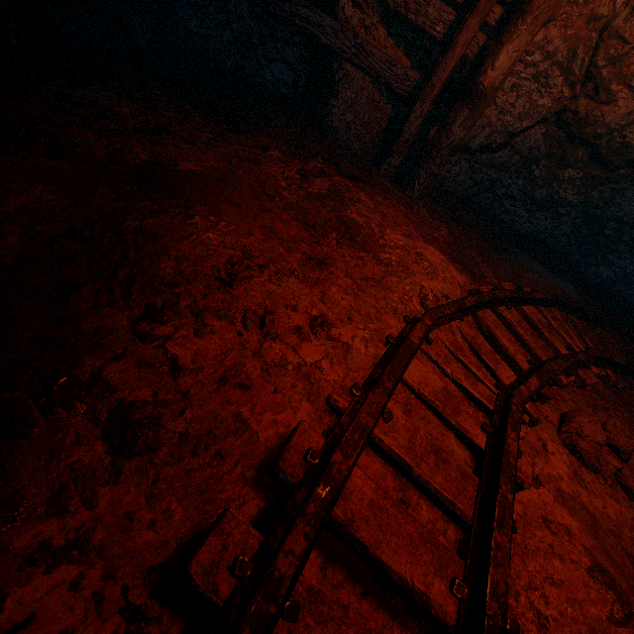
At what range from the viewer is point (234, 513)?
3.43 ft

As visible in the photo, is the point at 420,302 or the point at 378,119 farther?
the point at 378,119

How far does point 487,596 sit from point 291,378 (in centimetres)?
108

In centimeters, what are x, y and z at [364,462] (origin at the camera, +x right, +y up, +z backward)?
(22, -68, -148)

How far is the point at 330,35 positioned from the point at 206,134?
6.14 feet

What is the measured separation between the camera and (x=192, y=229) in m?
1.72

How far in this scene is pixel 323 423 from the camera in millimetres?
1478

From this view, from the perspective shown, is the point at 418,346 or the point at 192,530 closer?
the point at 192,530

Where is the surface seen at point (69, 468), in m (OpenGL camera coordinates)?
(-0.84, -0.51, -1.07)

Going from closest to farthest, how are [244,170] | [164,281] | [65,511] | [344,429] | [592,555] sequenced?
1. [65,511]
2. [344,429]
3. [164,281]
4. [592,555]
5. [244,170]

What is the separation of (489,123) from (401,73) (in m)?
1.55

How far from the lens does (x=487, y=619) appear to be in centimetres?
108

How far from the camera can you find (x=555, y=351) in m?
2.90

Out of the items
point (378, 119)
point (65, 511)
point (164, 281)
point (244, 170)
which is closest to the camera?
point (65, 511)

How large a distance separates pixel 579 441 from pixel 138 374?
2734 millimetres

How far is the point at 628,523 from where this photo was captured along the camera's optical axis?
196 centimetres

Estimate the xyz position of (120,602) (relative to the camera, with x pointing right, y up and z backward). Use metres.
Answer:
(-0.57, -0.83, -0.92)

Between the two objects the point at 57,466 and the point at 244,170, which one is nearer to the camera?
the point at 57,466

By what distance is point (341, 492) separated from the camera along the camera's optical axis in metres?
1.21

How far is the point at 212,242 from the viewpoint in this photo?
5.65 ft

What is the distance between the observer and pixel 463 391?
6.55ft

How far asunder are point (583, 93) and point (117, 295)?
5326 mm

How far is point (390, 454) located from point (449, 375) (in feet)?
2.58
